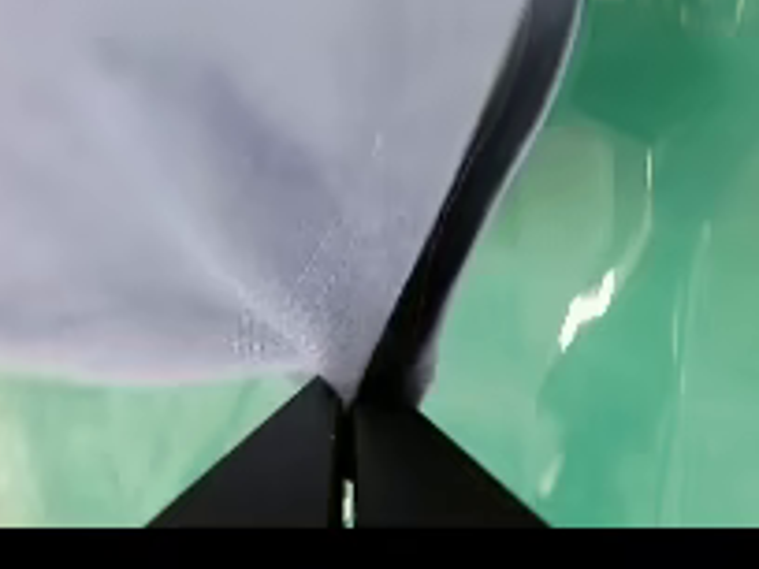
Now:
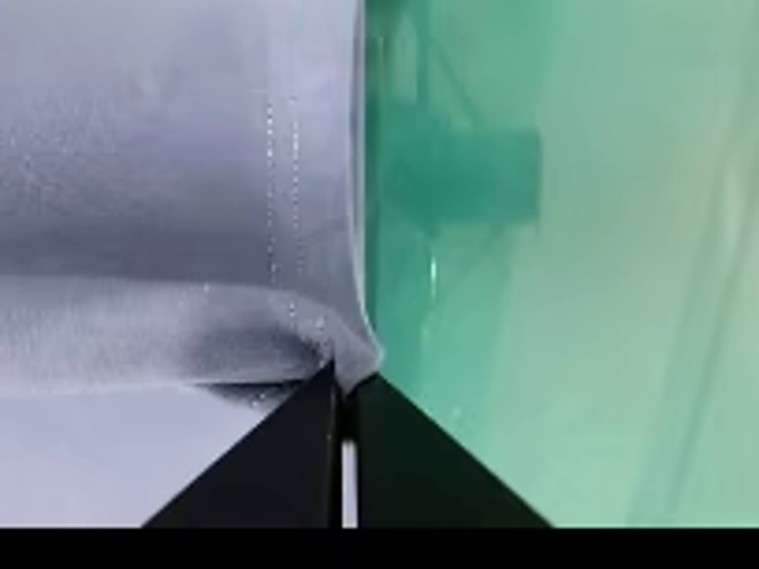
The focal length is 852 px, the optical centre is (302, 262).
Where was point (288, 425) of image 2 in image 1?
on the gripper
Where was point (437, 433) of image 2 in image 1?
on the gripper
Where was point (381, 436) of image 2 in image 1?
on the gripper
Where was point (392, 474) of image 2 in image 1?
on the gripper
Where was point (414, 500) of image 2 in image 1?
on the gripper
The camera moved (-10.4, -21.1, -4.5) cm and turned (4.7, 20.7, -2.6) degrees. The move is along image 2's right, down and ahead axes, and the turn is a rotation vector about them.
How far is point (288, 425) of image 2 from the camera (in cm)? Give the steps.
In image 1: it moves with the camera, so can't triangulate
Depth ≈ 13.6 cm
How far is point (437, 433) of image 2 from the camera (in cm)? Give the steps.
In image 1: it moves with the camera, so can't triangulate
Depth ≈ 13.5 cm
